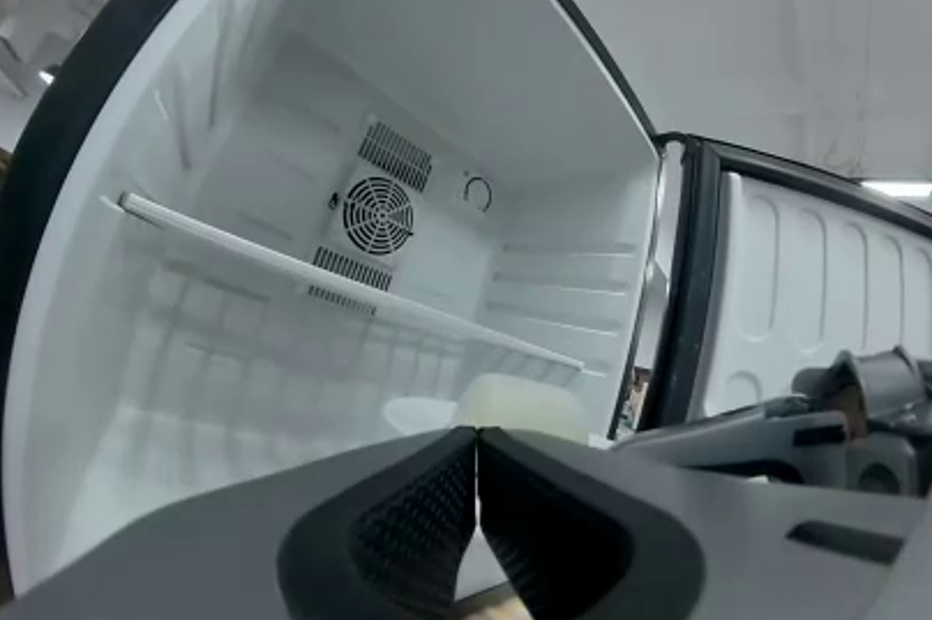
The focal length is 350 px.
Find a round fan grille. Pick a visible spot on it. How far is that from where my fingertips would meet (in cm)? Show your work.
Where the fingertips would meet: at (487, 421), depth ≈ 11.0 cm
Round fan grille: at (374, 210), depth ≈ 35.6 cm
Ahead = object depth − fingertip depth = 35.6 − 11.0 = 24.6 cm
Right of the fingertips ≈ -10.1 cm
Down from the fingertips ≈ -10.7 cm
Total distance = √(ahead² + right² + down²) = √(24.6² + (-10.1)² + (-10.7)²) = 28.7 cm
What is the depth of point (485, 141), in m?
0.408
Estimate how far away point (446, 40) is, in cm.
27.4
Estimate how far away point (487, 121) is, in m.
0.370
